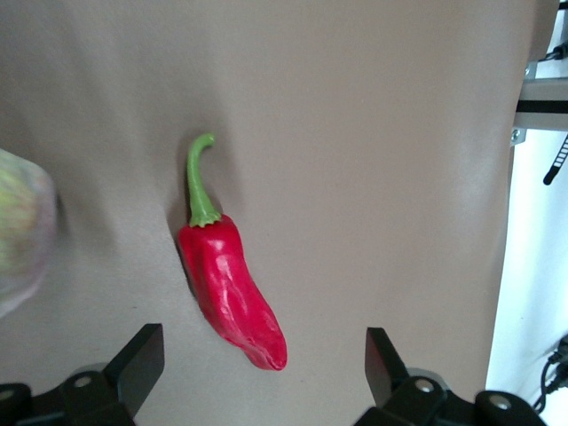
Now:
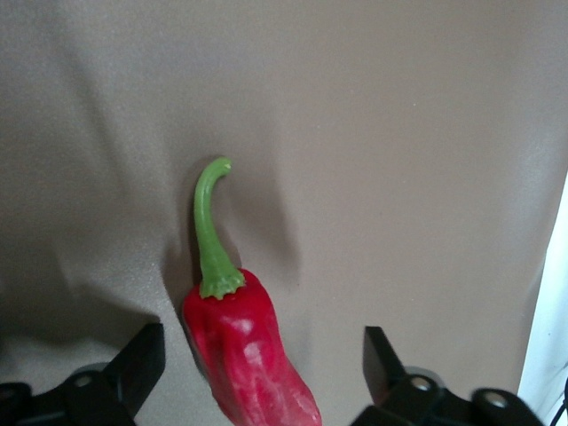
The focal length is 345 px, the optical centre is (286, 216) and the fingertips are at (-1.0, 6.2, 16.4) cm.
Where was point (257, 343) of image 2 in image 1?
[226, 256]
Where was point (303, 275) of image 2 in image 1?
[272, 228]
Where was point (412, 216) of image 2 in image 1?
[365, 191]
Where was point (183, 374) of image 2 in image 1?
[179, 292]
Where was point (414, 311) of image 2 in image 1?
[372, 272]
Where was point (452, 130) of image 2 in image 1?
[398, 123]
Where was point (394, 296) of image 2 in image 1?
[353, 256]
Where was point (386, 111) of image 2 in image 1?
[337, 106]
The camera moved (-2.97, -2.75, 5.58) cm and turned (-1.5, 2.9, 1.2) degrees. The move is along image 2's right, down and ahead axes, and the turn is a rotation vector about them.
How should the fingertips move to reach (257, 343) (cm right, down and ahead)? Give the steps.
Match in image 1: (226, 256)
Lens distortion: small
Without the rotation = (226, 256) rotated by (1.5, -2.9, -1.2) degrees = (209, 249)
Shift in y = 249 − 343 = -94 px
Pixels from centre = 249 − 216 = 33 px
Depth = (focal length × move down − pixels from centre × move ahead) / shift = (345 × (-2.75) − 33 × 5.58) / (-94) = (-948.75 − 184.14) / (-94) = -1132.89 / (-94) = 12.1 cm
Right of the camera = (x − centre x) × depth / focal length = (257 − 286) × 12.1 / 345 = -1.0 cm
Down from the camera = (y − centre y) × depth / focal length = (343 − 216) × 12.1 / 345 = 4.5 cm
From the fingertips = (right, down, depth) − fingertips = (-1.0, 4.5, 12.1) − (-1.0, 6.2, 16.4) = (0.0, -1.7, -4.3) cm
Between the fingers? no
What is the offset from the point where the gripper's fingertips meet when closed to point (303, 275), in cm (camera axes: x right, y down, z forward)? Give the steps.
Match in image 1: (272, 228)
Lens distortion: small
Without the rotation = (272, 228) rotated by (1.5, -2.9, -1.2) degrees = (255, 219)
Shift in y = 219 − 275 = -56 px
Pixels from centre = 219 − 216 = 3 px
Depth = (focal length × move down − pixels from centre × move ahead) / shift = (345 × (-2.75) − 3 × 5.58) / (-56) = (-948.75 − 16.74) / (-56) = -965.49 / (-56) = 17.2 cm
Right of the camera = (x − centre x) × depth / focal length = (303 − 286) × 17.2 / 345 = 0.8 cm
Down from the camera = (y − centre y) × depth / focal length = (275 − 216) × 17.2 / 345 = 2.9 cm
From the fingertips = (right, down, depth) − fingertips = (0.8, 2.9, 17.2) − (-1.0, 6.2, 16.4) = (1.8, -3.3, 0.8) cm
Between the fingers? no
